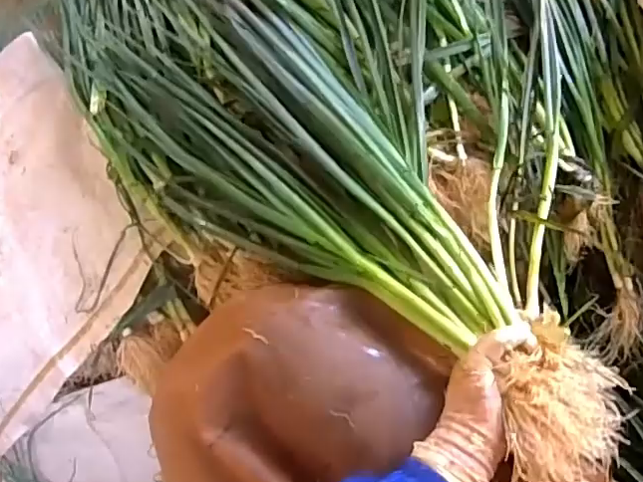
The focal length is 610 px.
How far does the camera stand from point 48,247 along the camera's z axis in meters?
0.852

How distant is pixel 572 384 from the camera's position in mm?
457

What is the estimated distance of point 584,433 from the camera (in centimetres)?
44.5

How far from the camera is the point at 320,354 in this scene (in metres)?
0.520

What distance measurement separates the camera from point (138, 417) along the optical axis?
86.8 centimetres

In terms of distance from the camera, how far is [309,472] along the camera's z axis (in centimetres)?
53.5

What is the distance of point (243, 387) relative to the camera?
54.3 cm

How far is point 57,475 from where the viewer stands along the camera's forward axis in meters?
0.948
